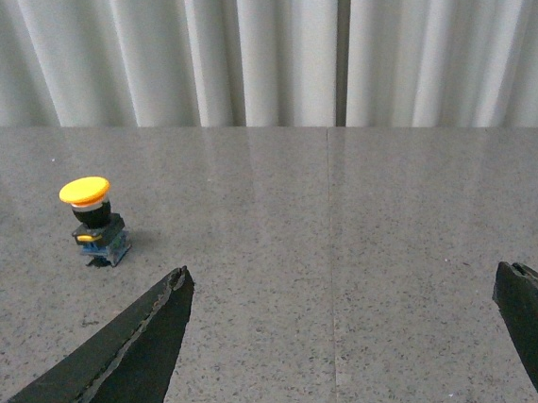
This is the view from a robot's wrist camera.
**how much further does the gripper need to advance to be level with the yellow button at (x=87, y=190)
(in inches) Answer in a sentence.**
The forward distance from the fingertips along the tool axis to the yellow button at (x=87, y=190) is 8.0 in.

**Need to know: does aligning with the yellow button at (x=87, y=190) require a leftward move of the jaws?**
Yes.

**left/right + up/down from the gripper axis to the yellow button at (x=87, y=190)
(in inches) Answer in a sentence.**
It's 7.6 in to the left and 3.5 in down in the gripper's frame.

